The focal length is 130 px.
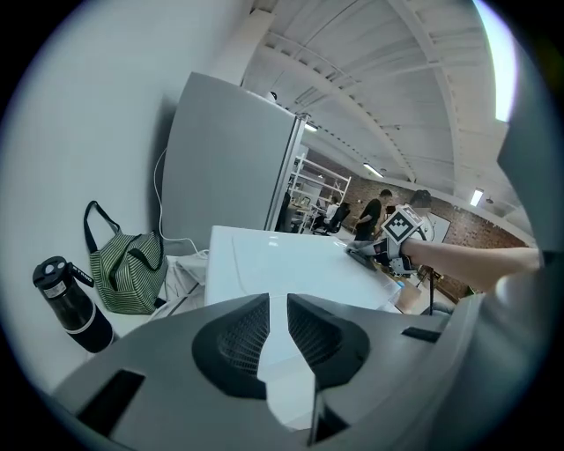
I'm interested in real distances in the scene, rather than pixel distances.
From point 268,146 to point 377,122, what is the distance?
8.881ft

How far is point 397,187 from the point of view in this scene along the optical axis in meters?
3.317

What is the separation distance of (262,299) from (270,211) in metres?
0.619

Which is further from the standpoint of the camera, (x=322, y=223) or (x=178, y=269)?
(x=322, y=223)

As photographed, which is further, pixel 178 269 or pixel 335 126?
pixel 335 126

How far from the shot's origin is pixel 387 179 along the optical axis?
353.7cm

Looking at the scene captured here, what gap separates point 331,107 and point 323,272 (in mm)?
2933

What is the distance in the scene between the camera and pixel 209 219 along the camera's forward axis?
54.6 centimetres

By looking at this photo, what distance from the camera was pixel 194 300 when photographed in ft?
0.987

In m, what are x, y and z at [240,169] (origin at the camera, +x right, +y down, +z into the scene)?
(-0.185, -0.229, 0.547)

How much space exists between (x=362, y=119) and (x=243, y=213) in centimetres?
287.8

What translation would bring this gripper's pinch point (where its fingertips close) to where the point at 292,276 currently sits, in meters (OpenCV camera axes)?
(0.008, 0.039, 0.105)

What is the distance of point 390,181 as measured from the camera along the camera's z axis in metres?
3.465

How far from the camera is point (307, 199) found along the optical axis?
12.197 ft

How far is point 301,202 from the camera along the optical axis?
3.725 metres

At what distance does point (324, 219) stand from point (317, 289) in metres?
3.441

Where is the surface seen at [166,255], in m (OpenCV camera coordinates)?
(-0.511, 0.146, 0.467)

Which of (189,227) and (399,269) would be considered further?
(189,227)

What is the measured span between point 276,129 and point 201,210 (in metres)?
0.507

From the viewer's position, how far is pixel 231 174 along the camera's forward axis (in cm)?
53.6

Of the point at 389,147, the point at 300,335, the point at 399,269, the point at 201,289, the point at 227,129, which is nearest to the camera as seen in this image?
the point at 300,335

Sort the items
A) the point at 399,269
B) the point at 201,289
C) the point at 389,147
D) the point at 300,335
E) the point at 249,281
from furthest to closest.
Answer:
the point at 389,147
the point at 201,289
the point at 399,269
the point at 249,281
the point at 300,335

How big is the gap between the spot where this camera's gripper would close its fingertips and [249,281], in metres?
0.095

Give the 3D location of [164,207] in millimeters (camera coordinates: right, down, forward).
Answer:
(-472, -58, 429)

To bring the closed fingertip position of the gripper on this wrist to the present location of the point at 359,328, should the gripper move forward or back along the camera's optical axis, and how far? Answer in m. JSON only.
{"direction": "back", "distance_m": 0.061}

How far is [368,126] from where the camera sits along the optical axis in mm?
2042

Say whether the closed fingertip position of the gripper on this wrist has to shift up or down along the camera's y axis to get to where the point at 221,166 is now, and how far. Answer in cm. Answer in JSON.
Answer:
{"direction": "up", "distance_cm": 28.3}
